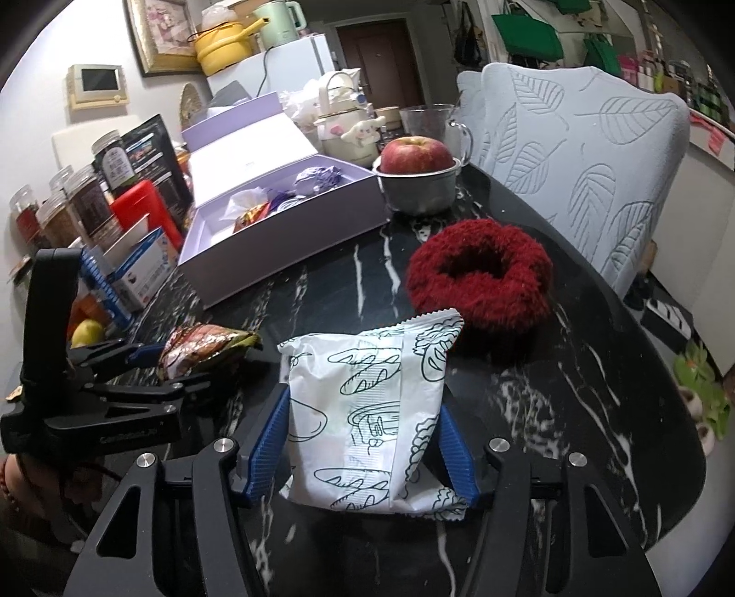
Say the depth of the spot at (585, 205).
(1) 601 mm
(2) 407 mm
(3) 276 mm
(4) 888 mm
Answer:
(3)
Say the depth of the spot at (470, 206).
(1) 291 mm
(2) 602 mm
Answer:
(1)
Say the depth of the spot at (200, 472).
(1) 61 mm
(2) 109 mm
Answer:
(1)
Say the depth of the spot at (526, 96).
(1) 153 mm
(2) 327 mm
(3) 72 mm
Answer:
(2)
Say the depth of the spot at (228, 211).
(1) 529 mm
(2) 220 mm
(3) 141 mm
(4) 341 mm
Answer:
(4)
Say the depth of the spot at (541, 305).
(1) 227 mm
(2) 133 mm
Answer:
(2)
